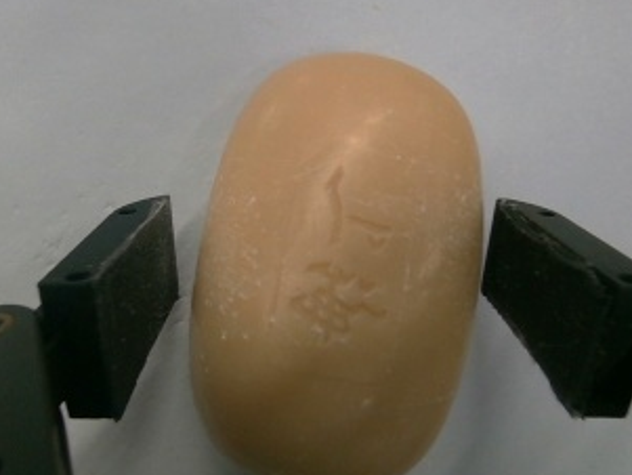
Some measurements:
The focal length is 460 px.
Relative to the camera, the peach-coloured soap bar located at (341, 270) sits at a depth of 80 mm.
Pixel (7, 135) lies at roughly 110 mm from the camera.
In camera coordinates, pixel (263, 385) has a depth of 79 mm.
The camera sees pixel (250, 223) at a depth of 83 mm.
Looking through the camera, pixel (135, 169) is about 113 mm away.
